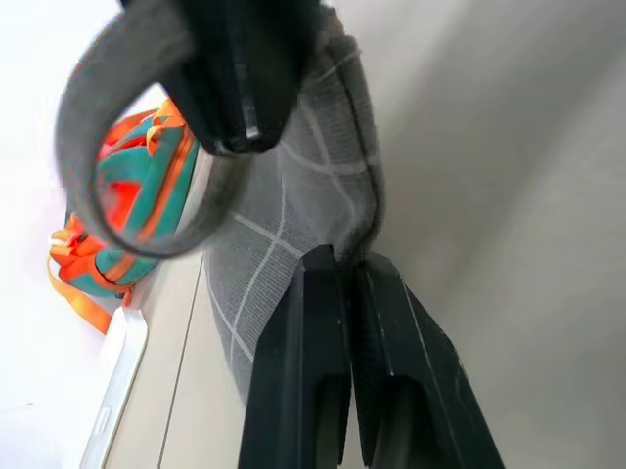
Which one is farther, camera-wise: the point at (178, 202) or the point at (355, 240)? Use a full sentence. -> Of the point at (178, 202) and the point at (355, 240), the one sitting further away is the point at (178, 202).
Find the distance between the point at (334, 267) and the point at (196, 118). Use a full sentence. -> Taking depth into account, the point at (334, 267) and the point at (196, 118) are 0.037 metres apart.
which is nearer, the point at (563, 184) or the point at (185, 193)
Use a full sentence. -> Comparing how far the point at (563, 184) and the point at (185, 193) are from the camera, the nearer is the point at (563, 184).
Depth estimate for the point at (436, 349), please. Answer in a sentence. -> The distance from the camera to the point at (436, 349) comes out to 0.065 metres.
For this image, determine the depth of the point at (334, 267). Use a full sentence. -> The point at (334, 267) has a depth from the camera of 0.076 metres.
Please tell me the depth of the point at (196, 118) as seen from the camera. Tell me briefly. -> The point at (196, 118) sits 0.064 metres from the camera.
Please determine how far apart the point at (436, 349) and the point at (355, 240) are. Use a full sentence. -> The point at (436, 349) and the point at (355, 240) are 0.028 metres apart.
